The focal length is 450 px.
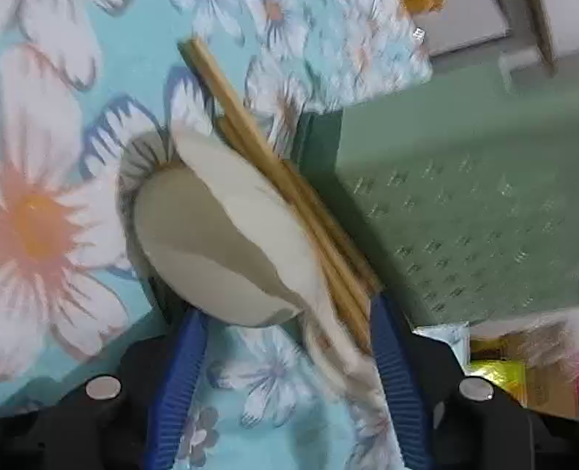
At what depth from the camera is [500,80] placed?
0.17m

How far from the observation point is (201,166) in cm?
11.6

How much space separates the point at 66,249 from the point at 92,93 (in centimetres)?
4.1

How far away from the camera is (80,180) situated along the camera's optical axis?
0.324ft

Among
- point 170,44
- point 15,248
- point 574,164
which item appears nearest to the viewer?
point 15,248

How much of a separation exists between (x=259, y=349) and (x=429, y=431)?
0.08 meters

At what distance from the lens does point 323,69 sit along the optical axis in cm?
25.8

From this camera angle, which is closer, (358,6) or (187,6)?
(187,6)

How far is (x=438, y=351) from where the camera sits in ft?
0.31

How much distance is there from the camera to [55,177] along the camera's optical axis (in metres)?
0.09

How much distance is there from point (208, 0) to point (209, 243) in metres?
0.10

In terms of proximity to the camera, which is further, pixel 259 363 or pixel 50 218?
pixel 259 363

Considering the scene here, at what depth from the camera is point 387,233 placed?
0.736 feet

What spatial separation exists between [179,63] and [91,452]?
12.1cm

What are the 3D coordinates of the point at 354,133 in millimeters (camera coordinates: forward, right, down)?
(203, 30, -47)

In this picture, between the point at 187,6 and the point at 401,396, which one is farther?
the point at 187,6

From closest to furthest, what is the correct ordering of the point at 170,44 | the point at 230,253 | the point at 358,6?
the point at 230,253 → the point at 170,44 → the point at 358,6

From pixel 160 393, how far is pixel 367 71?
31.4 cm

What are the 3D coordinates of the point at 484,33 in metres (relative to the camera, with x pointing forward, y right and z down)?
(1.859, 0.944, -0.952)

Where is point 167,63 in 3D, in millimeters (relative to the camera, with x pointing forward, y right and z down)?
(134, -40, -55)

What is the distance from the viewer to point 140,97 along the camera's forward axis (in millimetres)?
122

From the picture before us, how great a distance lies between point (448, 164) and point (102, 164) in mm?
133

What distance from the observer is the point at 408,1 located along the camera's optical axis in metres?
1.45
